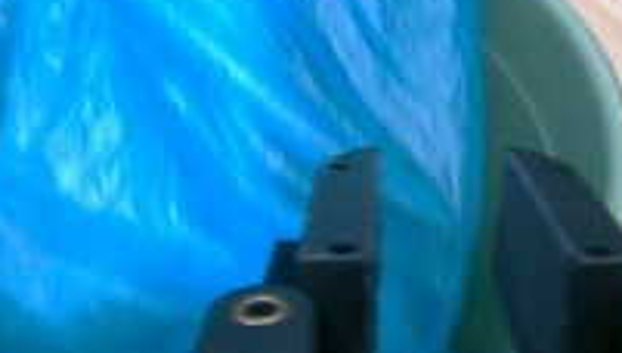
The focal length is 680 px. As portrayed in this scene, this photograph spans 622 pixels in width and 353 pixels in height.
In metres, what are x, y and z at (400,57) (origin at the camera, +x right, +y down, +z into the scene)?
(0.022, -0.028, 0.159)

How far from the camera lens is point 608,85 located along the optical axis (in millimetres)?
176

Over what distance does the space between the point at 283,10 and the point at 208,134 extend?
3.6 centimetres

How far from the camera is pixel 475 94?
160 millimetres

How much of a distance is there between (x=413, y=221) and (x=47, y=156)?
0.081 meters

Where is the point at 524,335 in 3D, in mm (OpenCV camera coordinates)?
(29, 22, 89)

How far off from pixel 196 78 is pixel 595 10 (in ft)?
1.548

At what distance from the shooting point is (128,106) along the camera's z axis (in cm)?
15.6

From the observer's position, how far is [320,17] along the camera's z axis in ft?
0.533

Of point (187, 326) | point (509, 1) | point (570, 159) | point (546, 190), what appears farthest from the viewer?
point (509, 1)

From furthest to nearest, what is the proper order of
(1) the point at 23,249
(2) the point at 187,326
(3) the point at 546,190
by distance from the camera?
1. (1) the point at 23,249
2. (2) the point at 187,326
3. (3) the point at 546,190

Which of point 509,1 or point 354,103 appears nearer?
point 354,103

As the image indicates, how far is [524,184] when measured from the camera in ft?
0.305

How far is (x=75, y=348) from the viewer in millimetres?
124

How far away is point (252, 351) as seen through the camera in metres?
0.064

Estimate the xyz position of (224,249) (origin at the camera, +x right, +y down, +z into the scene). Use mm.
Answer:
(-17, 14, 133)

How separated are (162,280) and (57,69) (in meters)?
0.062

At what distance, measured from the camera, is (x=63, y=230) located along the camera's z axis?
0.146 m

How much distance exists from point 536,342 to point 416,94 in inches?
3.30

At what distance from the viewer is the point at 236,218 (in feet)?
0.456

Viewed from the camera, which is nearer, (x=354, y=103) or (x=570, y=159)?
(x=354, y=103)

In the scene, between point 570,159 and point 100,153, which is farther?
point 570,159

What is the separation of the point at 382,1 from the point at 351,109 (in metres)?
0.028
